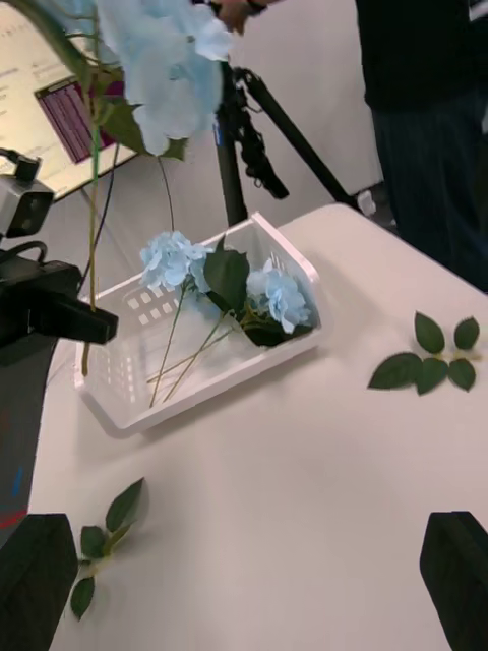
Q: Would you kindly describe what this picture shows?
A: A white tabletop holds a white plastic basket with artificial blue flowers in it and loose sprigs of green leaves nearby, while a robotic gripper holds another blue flower and a person stands in the background.
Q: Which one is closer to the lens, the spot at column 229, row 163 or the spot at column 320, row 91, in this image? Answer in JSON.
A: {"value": "spot at column 229, row 163"}
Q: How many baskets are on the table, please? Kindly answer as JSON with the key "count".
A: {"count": 1}
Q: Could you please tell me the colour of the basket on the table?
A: White
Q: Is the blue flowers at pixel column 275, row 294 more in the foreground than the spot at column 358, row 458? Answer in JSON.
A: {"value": false}
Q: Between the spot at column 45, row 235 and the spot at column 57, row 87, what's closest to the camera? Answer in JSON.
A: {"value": "spot at column 57, row 87"}
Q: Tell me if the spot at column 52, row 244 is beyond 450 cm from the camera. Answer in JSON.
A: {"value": false}
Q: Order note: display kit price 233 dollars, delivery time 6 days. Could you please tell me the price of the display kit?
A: The display kit costs 233 dollars.
